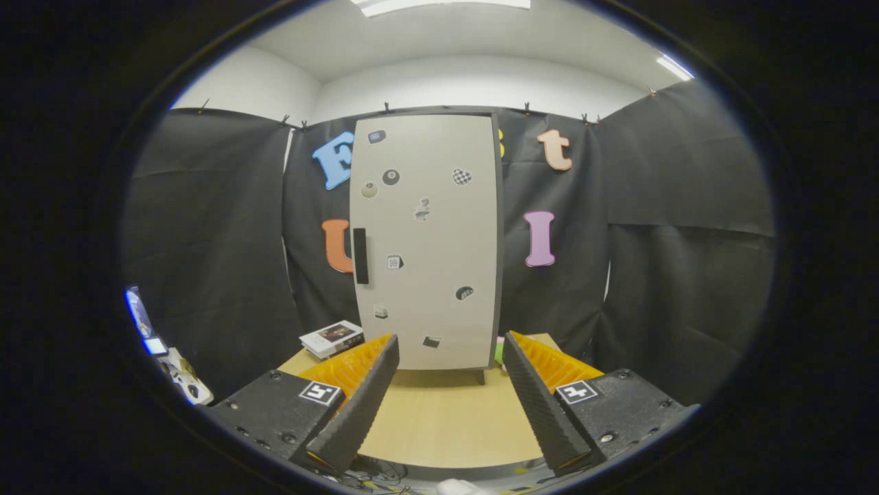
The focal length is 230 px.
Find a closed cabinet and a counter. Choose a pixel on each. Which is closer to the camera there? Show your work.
Closed cabinet: pixel (426, 240), depth ≈ 55.0 cm
Counter: pixel (439, 419), depth ≈ 47.5 cm
Comparison: 47.5 < 55.0
Answer: counter
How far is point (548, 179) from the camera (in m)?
1.021
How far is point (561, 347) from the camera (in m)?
1.150
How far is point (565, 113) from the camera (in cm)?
95.2
